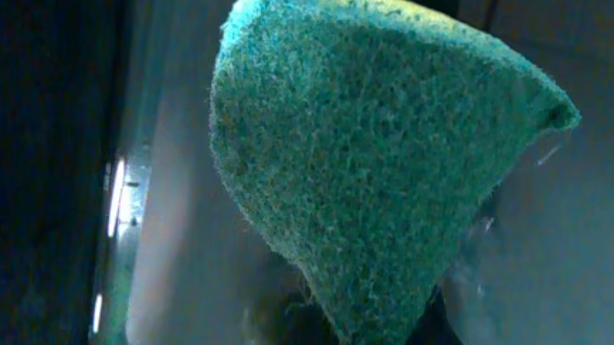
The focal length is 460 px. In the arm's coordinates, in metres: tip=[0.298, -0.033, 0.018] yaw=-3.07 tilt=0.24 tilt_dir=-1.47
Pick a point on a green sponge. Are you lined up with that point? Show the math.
Green sponge: at (382, 110)
Going straight down, the gripper lands at: (365, 294)
Error right in the picture ≈ 0.002 m
Error up in the picture ≈ 0.042 m
Picture right, in the arm's axes = (cos(yaw), sin(yaw)) = (cos(-3.07), sin(-3.07)) = (-0.997, -0.072)
Picture up, in the arm's axes = (-sin(yaw), cos(yaw)) = (0.072, -0.997)
Move = error right × picture right + error up × picture up = 0.002 × (-0.997, -0.072) + 0.042 × (0.072, -0.997) = (0.001, -0.042) m
New position = tip + move = (0.298, -0.033) + (0.001, -0.042) = (0.299, -0.075) m
Distance to move = √(0.001² + (-0.042)²) = 0.042 m
Lined up (within 0.02 m)? 0.042 ≥ 0.02, so no
